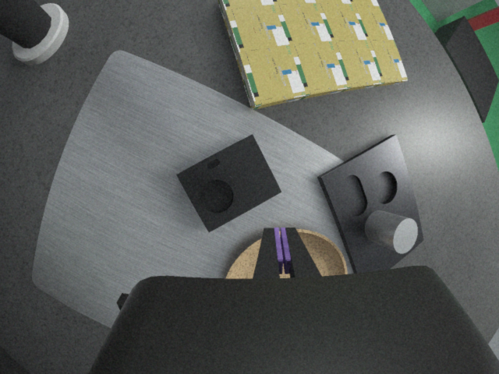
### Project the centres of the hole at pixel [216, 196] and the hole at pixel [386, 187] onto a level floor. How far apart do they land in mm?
~229 mm

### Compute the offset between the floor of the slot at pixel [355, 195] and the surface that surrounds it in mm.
~6 mm

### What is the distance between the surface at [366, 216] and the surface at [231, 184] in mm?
~187 mm

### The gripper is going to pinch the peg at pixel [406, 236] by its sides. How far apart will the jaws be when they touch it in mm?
~44 mm

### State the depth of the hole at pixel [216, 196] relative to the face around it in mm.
~9 mm

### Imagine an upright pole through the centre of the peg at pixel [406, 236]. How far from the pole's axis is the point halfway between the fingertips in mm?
~200 mm

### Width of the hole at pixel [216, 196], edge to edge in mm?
~36 mm

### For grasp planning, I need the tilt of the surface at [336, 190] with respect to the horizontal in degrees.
~0°

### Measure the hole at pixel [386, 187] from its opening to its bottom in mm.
~10 mm

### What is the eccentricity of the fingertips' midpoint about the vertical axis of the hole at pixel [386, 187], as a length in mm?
~207 mm

